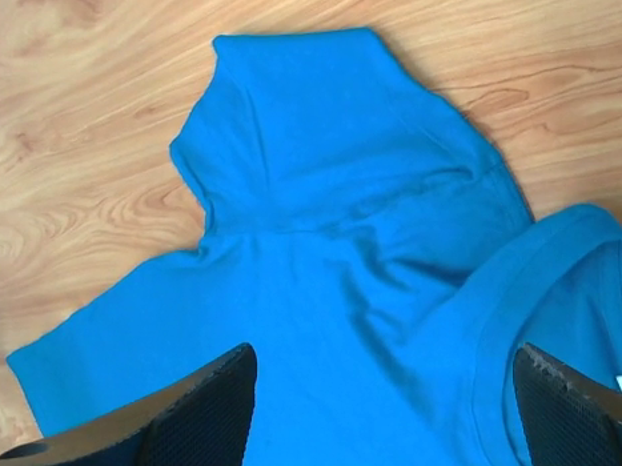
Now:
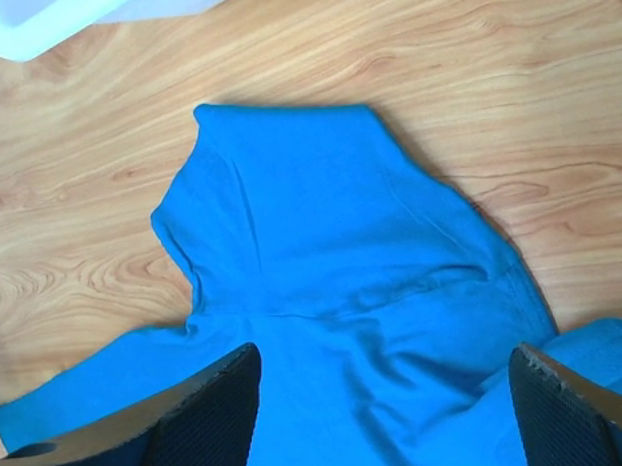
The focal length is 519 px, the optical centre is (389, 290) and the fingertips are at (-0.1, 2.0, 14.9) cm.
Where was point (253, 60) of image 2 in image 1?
out of view
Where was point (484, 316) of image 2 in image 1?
[470, 215]
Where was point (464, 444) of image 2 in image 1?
[451, 341]
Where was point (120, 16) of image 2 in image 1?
out of view
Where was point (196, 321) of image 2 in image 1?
[208, 243]
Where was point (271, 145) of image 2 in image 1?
[282, 70]
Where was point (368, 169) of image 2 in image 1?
[369, 87]
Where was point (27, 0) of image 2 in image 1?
out of view
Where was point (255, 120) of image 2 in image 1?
[268, 48]
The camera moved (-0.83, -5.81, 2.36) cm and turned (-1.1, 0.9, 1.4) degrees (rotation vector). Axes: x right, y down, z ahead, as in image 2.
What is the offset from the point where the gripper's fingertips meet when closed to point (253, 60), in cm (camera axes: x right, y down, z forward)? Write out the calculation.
Match in image 1: out of view, so can't triangulate
Depth ≈ 28.7 cm
Right of the camera ≈ -7.6 cm
Down from the camera ≈ -12.9 cm
Offset = (right, down, depth) - fingertips = (-7.6, -12.9, 28.7) - (-0.1, 2.0, 14.9) = (-7.5, -14.9, 13.8) cm
Is that point where the fingertips would close? no
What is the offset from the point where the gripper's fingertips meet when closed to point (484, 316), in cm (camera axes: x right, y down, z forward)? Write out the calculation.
Match in image 1: (470, 215)
Lens distortion: small
Without the rotation = (470, 215) rotated by (1.1, -0.9, -1.4) degrees = (460, 203)
Parallax in y = 203 - 316 = -113 px
Pixels from centre = 203 - 290 = -87 px
Depth = (focal length × move down - pixels from centre × move ahead) / parallax = (519 × (-5.81) - (-87) × 2.36) / (-113) = (-3015.39 - (-205.32)) / (-113) = -2810.07 / (-113) = 24.9 cm
Right of the camera = (x - centre x) × depth / focal length = (484 - 389) × 24.9 / 519 = 4.6 cm
Down from the camera = (y - centre y) × depth / focal length = (316 - 290) × 24.9 / 519 = 1.2 cm
Offset = (right, down, depth) - fingertips = (4.6, 1.2, 24.9) - (-0.1, 2.0, 14.9) = (4.7, -0.8, 10.0) cm
Is that point where the fingertips would close? no
